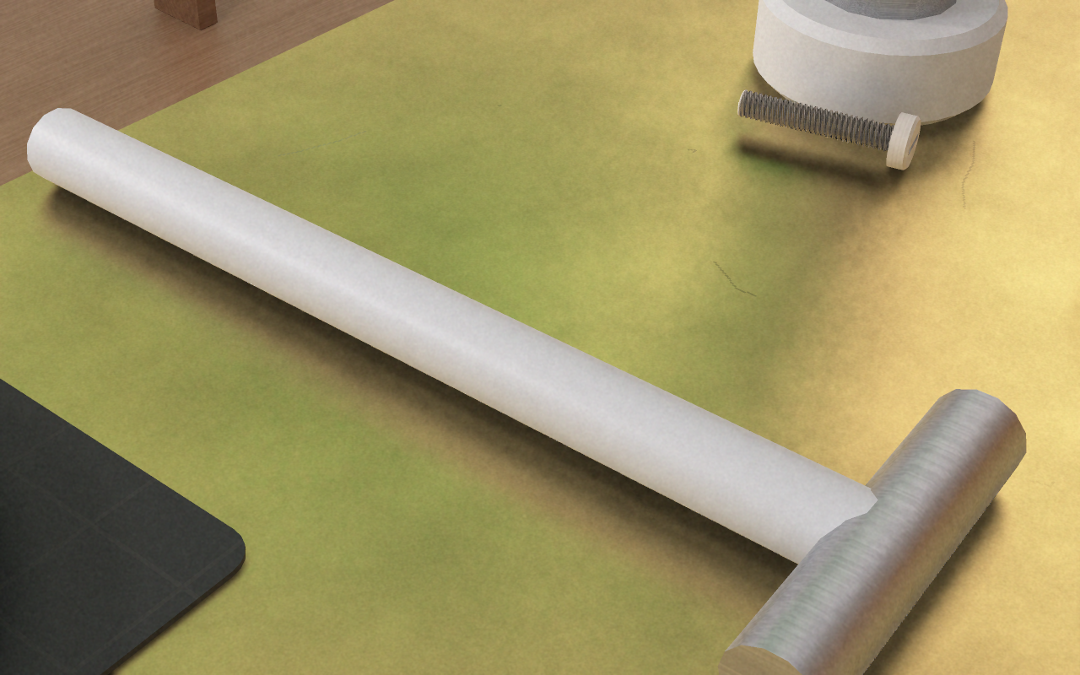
The z-distance from the camera to the point at (815, 533) is 376 mm.
Of the hammer at pixel (597, 407) and the bolt at pixel (837, 126), the one in front from the camera's view is the hammer.
The bolt at pixel (837, 126) lies at a distance from the hammer at pixel (597, 407) of about 186 mm.
